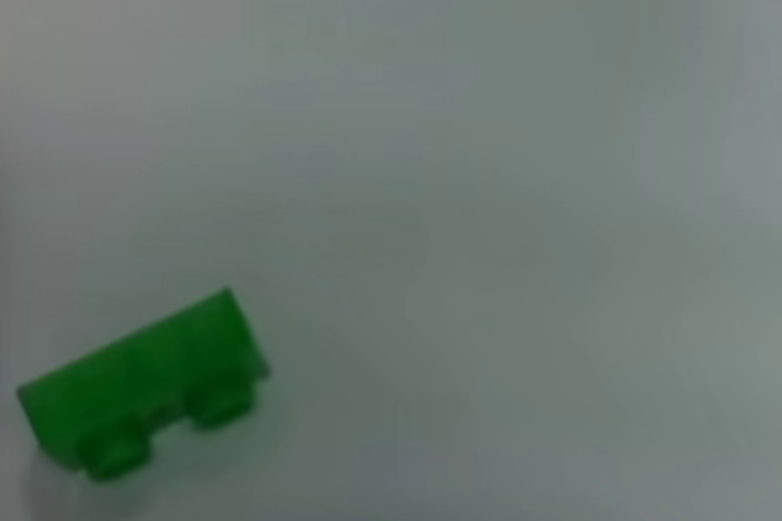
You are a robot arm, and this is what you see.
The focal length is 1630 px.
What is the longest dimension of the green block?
3.1 centimeters
